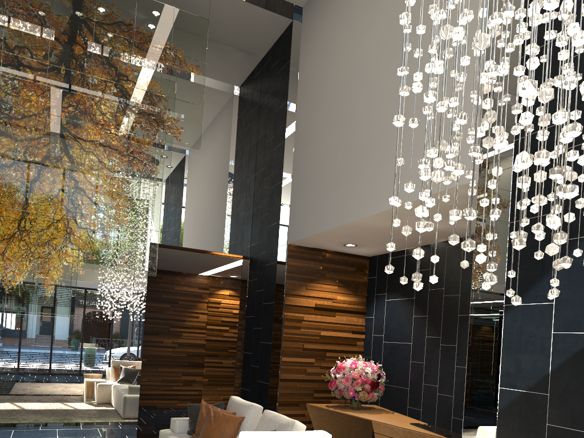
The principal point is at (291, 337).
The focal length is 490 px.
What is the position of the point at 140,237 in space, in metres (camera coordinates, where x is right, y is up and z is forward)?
(-1.87, 1.23, 6.07)

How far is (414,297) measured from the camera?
240 inches

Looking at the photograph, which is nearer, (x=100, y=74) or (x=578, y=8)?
(x=578, y=8)

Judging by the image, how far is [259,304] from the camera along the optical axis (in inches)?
284

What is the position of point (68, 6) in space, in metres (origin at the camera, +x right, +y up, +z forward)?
(-2.58, 3.80, 5.66)

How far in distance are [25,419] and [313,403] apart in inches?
148

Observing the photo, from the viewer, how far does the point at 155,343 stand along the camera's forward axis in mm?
9961

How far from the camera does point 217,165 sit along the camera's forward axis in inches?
293

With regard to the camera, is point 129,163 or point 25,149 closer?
point 25,149

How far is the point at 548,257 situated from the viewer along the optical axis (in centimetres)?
304

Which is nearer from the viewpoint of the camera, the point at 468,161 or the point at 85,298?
the point at 468,161

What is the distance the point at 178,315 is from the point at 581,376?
27.5 feet

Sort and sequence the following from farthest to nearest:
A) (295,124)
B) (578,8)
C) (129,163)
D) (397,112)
(295,124)
(129,163)
(397,112)
(578,8)

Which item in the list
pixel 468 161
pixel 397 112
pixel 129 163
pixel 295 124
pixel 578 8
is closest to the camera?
pixel 578 8

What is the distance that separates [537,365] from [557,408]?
0.28 m

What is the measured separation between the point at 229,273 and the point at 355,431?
15.4 ft

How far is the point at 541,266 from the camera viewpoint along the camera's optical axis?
3.08 metres

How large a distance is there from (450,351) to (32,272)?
4.79 meters

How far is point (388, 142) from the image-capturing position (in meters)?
4.61

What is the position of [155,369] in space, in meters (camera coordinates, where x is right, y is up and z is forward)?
(-2.77, -0.66, 9.96)

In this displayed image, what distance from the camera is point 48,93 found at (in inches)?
220

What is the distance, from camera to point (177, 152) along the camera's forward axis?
282 inches

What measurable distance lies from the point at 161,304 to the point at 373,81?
6432 mm
